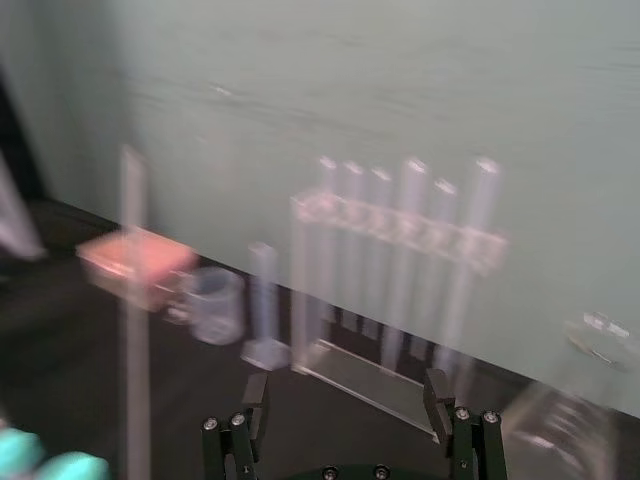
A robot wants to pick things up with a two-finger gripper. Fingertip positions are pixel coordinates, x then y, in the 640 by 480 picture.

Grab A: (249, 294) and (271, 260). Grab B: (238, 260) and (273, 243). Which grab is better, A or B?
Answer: A

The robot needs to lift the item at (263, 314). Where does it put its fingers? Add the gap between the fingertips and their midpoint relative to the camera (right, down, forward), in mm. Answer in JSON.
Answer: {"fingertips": [[244, 287], [282, 267]], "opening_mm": 48, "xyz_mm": [-57, 29, 377]}

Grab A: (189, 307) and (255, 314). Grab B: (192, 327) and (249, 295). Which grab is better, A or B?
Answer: B

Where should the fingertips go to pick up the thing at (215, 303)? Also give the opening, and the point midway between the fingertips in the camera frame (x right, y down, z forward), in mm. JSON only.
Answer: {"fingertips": [[178, 311], [251, 298]], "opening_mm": 79, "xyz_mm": [-120, 65, 437]}

